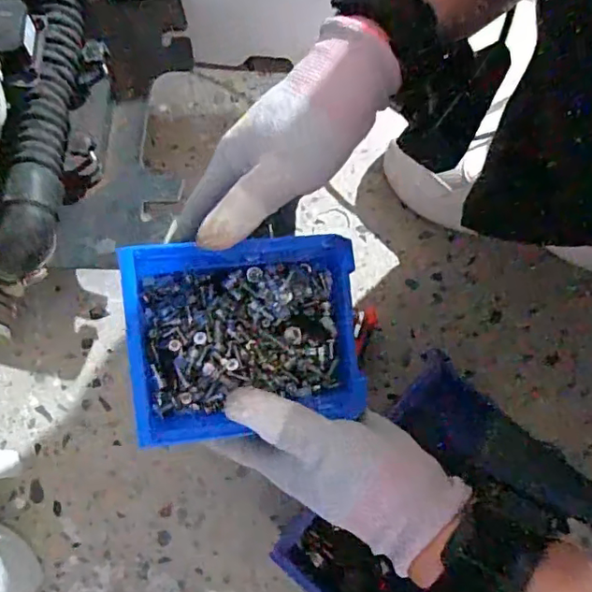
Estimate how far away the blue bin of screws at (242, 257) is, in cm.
31.7
